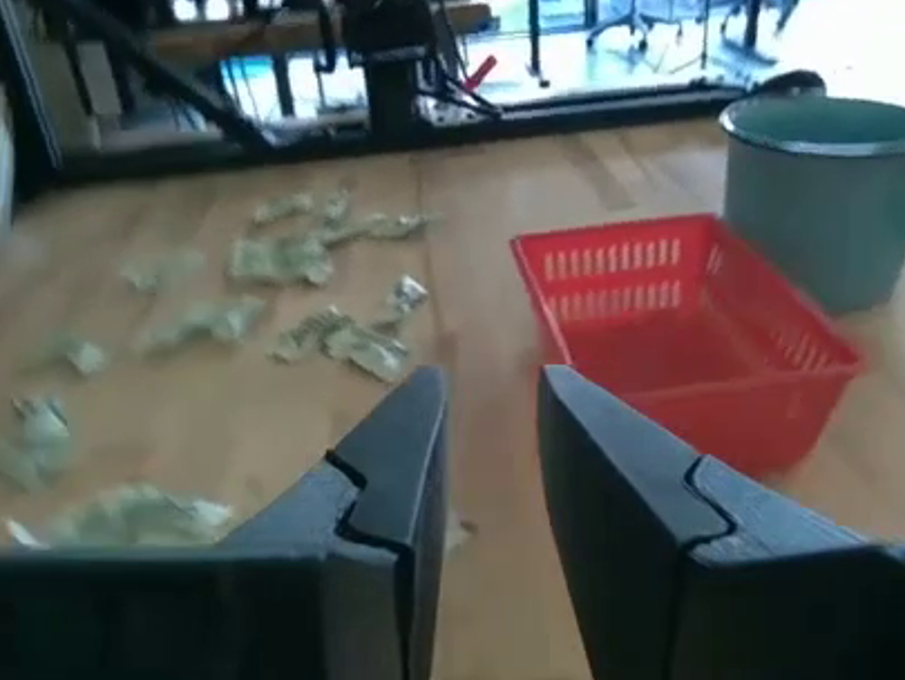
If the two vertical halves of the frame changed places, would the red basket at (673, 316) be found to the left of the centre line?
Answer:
yes
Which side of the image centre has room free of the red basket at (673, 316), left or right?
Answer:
left
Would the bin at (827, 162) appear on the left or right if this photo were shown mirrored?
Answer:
left
